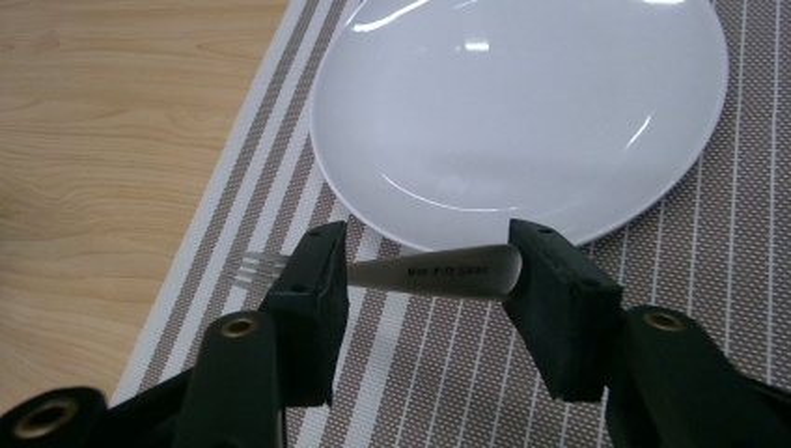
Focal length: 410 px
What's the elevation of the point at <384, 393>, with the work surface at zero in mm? 0
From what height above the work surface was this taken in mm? 191
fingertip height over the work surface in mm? 85
